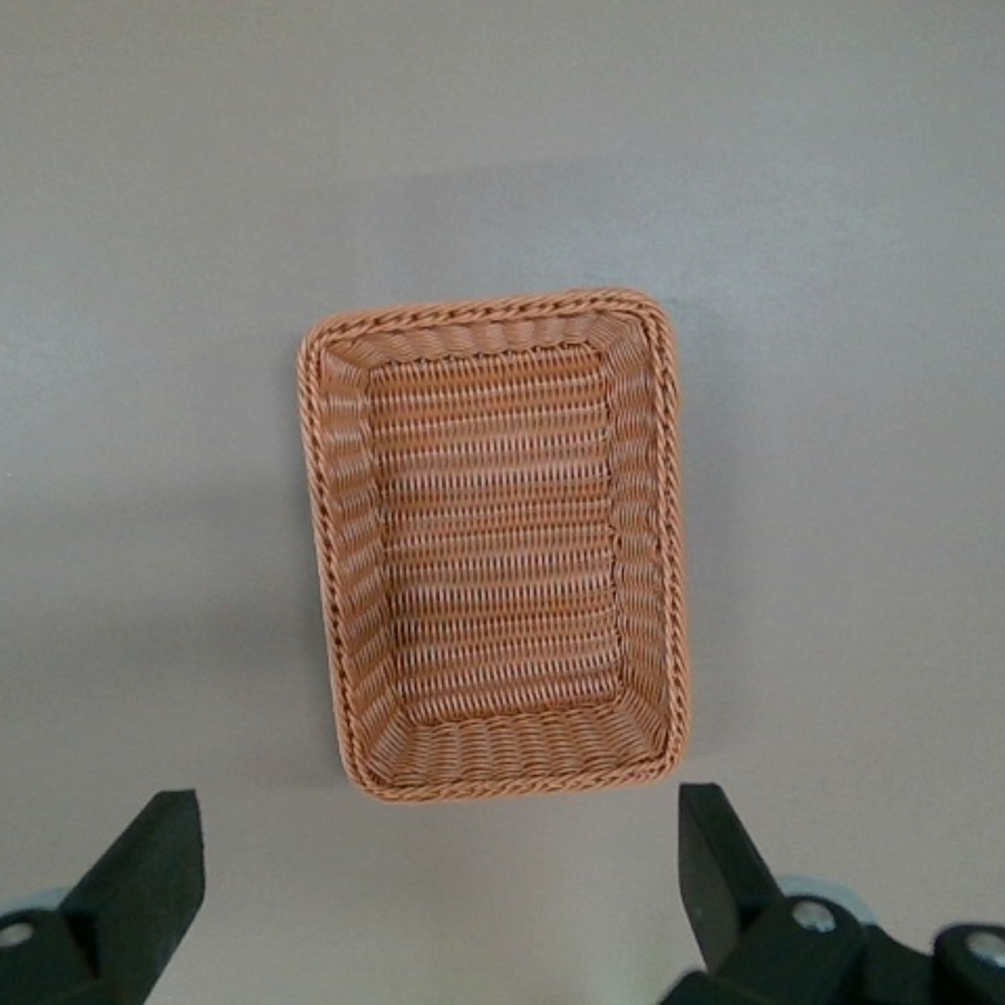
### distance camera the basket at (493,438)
58.7 centimeters.

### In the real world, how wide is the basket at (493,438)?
Approximately 24.2 centimeters.

